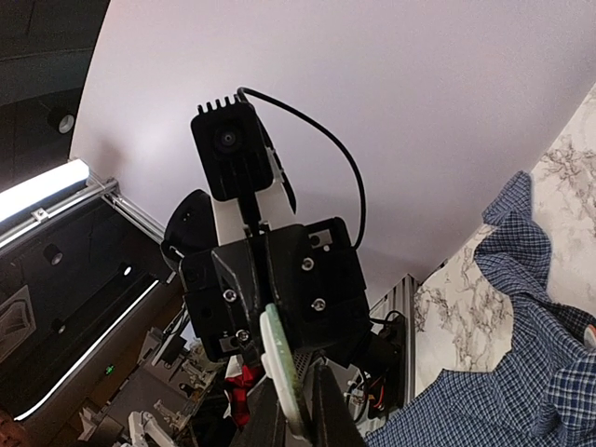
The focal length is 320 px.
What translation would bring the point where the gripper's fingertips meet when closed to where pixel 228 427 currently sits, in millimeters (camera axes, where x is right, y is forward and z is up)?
(-639, 2719, -2082)

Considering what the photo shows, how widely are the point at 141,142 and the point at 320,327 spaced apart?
27.28 inches

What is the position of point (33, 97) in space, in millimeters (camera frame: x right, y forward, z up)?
(-1737, 1569, 838)

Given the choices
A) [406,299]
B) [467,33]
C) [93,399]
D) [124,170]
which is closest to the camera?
[467,33]

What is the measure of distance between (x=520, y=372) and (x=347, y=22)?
547 millimetres

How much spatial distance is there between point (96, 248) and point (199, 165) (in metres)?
3.65

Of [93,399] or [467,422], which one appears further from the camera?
[93,399]

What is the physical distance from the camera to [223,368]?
302.6cm

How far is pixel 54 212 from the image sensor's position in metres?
0.57

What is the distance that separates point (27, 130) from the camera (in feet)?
5.43

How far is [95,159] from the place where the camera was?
754 mm

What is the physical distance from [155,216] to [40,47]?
70.63 inches

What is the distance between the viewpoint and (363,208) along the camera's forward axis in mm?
596

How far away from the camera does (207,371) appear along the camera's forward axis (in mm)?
2921

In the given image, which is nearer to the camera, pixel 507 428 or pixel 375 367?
pixel 507 428

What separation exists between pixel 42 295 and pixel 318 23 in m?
3.73

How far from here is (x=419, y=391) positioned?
365mm

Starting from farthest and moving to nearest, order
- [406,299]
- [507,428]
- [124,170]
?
[124,170]
[406,299]
[507,428]

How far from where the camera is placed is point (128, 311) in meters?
4.19

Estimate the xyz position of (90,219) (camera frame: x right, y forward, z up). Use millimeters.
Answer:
(-2243, 3138, 24)

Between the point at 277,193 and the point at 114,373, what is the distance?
495.5 centimetres

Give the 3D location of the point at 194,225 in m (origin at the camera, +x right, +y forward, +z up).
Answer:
(-0.077, 0.249, -0.003)

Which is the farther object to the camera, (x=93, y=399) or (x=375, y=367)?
(x=93, y=399)

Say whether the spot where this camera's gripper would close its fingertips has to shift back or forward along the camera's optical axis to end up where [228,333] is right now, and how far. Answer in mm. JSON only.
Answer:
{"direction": "forward", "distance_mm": 86}

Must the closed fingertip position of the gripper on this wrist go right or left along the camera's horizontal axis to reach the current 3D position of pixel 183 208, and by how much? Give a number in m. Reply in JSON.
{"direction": "left", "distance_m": 0.087}

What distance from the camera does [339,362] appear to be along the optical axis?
44.1 centimetres

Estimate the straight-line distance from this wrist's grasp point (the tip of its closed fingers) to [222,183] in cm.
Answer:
11.3
